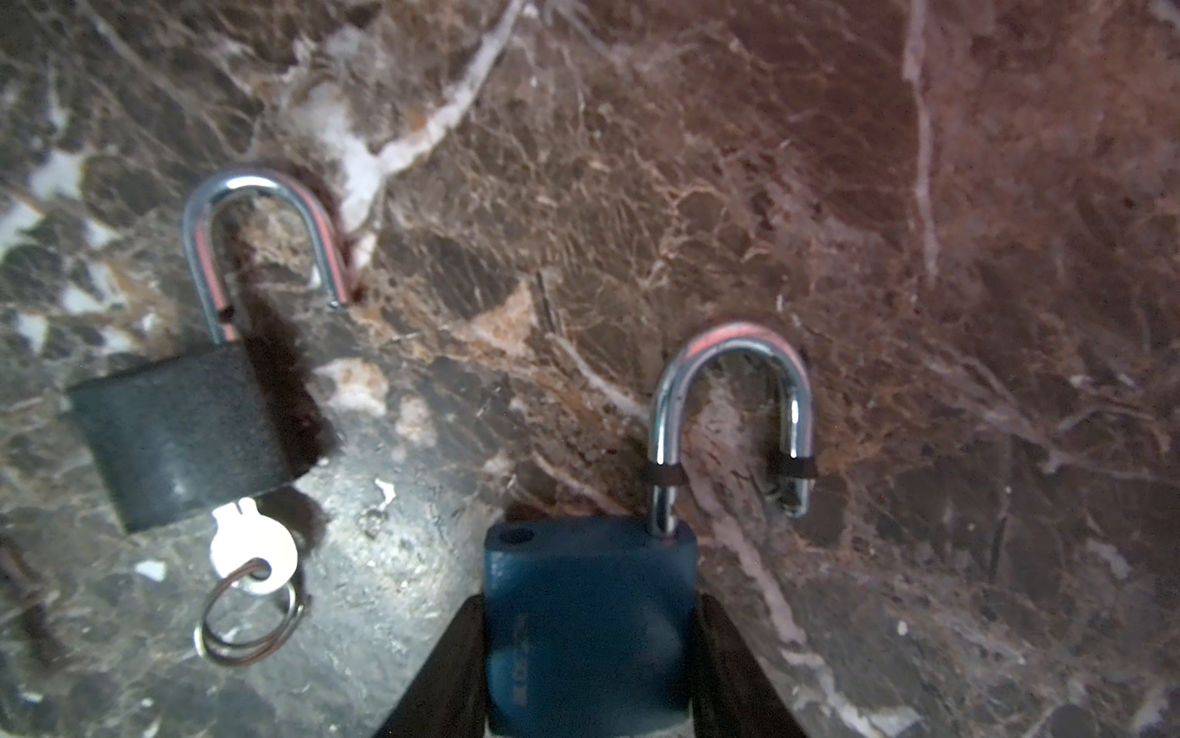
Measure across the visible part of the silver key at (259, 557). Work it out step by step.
Physical size ≈ 1.9 cm
Edges: (215, 519), (287, 581)
Size in pixels = √((287 − 215)² + (581 − 519)²) = 95 px
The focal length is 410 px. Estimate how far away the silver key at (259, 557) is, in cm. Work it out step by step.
Distance = focal length × physical size ÷ size in pixels = 410 × 1.9 ÷ 95 = 8.2 cm
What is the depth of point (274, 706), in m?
0.097
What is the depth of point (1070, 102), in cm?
9.3
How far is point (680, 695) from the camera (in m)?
0.085
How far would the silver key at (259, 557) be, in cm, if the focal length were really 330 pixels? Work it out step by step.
Distance = focal length × physical size ÷ size in pixels = 330 × 1.9 ÷ 95 = 6.6 cm
